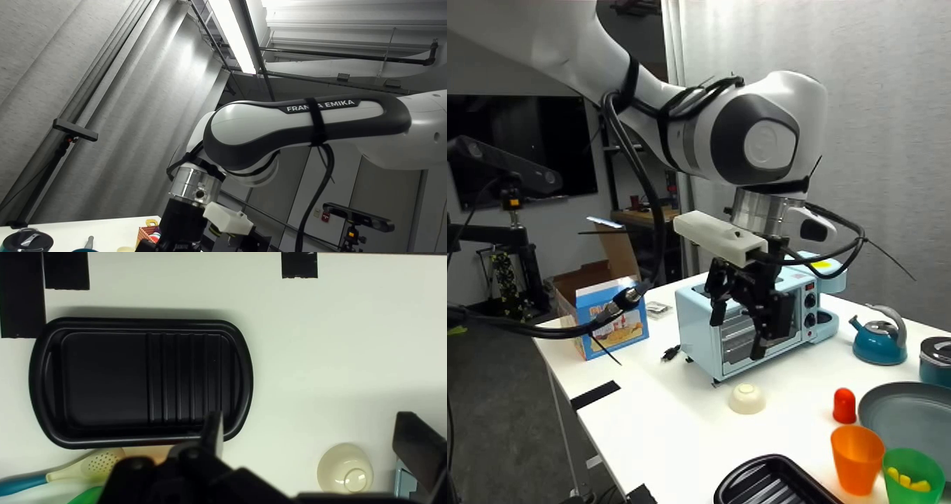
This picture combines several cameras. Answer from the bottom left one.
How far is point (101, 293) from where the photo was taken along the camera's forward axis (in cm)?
40.0

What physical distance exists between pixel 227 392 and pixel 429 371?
302 mm

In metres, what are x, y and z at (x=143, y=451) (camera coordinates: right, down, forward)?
(-0.103, 0.096, 0.425)

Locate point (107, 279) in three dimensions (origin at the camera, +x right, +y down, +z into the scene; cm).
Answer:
(-14.0, -12.0, 39.8)

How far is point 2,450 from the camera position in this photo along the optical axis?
40.8cm

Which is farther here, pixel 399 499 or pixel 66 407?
pixel 66 407

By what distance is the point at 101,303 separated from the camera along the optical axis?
0.401 m

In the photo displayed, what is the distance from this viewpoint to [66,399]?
0.403 meters

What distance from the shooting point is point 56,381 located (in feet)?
1.287

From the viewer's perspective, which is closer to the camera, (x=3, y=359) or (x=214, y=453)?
(x=214, y=453)

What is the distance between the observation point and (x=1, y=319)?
392mm

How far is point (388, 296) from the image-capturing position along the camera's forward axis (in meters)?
0.434

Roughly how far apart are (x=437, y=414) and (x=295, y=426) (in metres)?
0.223

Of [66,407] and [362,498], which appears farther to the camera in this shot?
[66,407]

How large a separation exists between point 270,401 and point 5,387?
32.6 centimetres

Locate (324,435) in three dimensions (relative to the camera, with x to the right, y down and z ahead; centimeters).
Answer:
(14.6, 8.2, 44.7)

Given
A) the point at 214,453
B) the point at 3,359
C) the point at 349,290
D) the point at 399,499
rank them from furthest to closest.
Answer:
the point at 349,290, the point at 3,359, the point at 214,453, the point at 399,499

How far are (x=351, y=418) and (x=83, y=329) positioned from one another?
0.373 meters

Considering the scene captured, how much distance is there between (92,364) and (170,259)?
0.162 m

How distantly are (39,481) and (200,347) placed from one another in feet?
0.841

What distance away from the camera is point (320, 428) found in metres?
0.445

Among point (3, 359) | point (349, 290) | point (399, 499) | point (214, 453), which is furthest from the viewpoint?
point (349, 290)

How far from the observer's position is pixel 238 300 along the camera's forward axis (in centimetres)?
41.6
